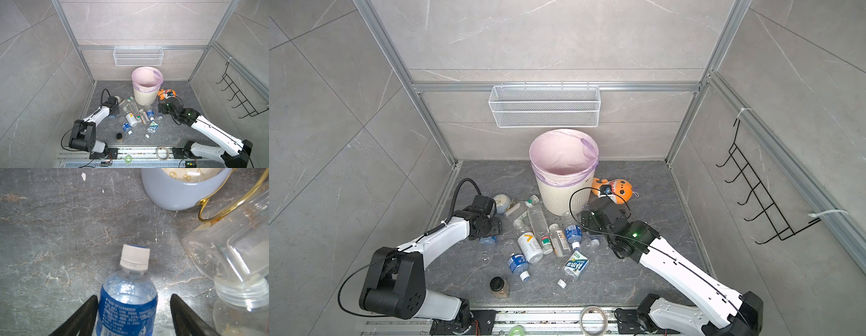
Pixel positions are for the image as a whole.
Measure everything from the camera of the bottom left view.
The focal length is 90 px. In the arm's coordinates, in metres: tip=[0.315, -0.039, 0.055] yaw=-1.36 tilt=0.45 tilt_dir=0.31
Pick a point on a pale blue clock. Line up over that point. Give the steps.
Pale blue clock: pixel (174, 194)
Where the gripper would land: (133, 301)
Error right in the image ≈ 0.040 m
Error up in the image ≈ 0.099 m
Image right, in the arm's axes = (cos(yaw), sin(yaw)) = (cos(-1.36), sin(-1.36)) = (0.209, -0.978)
Image up, in the arm's axes = (-sin(yaw), cos(yaw)) = (0.978, 0.209)
Move = error right × image right + error up × image up = 0.040 × (0.209, -0.978) + 0.099 × (0.978, 0.209) = (0.105, -0.018) m
Target = tip + move = (0.315, -0.039) + (0.105, -0.018) = (0.420, -0.057) m
Distance to move = √(0.105² + (-0.018)²) = 0.107 m
Lined up before the move (within 0.02 m)? 0.107 ≥ 0.02, so no
